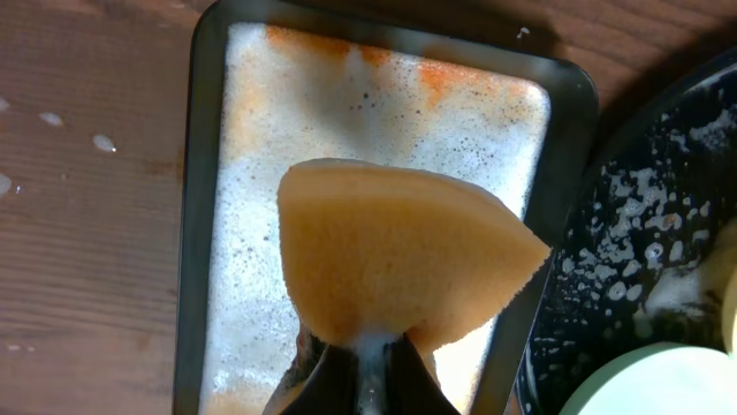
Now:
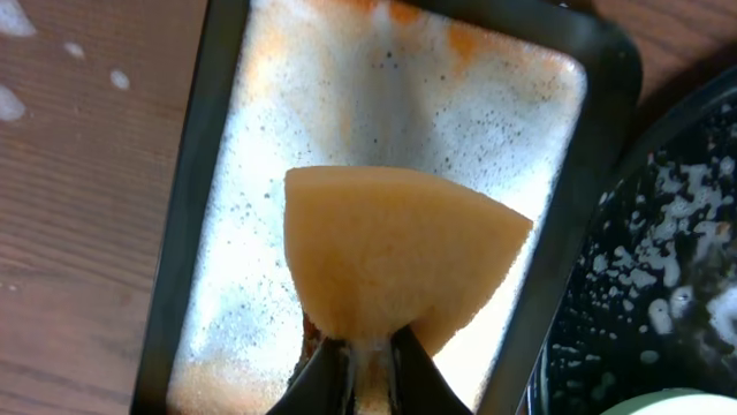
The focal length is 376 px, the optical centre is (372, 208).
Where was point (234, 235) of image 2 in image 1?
[239, 277]
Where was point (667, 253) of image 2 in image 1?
[624, 247]
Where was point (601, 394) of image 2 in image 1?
[578, 370]
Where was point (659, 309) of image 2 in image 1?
[621, 291]
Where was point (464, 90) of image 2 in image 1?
[439, 122]
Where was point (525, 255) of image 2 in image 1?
hidden
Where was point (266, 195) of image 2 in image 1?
[265, 238]
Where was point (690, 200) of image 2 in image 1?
[640, 200]
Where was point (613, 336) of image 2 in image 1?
[584, 322]
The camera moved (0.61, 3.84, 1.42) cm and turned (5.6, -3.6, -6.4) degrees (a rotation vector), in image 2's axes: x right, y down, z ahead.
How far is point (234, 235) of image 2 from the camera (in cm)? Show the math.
Same point in image 1: (239, 277)
Lens distortion: small
With the camera's turn undone = (239, 277) rotated by (-5.6, 3.6, 6.4) degrees = (254, 300)
Shift in y = 300 - 235 = 65 px
Pixels from centre = 300 - 208 = 92 px
Depth = (focal length * move down - pixels from centre * move ahead) / shift = (376 * 3.84 - 92 * 1.42) / 65 = (1443.84 - 130.64) / 65 = 1313.2 / 65 = 20.2 cm
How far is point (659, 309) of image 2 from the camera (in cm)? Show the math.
Same point in image 1: (621, 291)
Lens distortion: small
With the camera's turn undone = (621, 291) rotated by (-5.6, 3.6, 6.4) degrees = (651, 366)
Shift in y = 366 - 309 = 57 px
Pixels from centre = 366 - 208 = 158 px
Depth = (focal length * move down - pixels from centre * move ahead) / shift = (376 * 3.84 - 158 * 1.42) / 57 = (1443.84 - 224.36) / 57 = 1219.48 / 57 = 21.4 cm
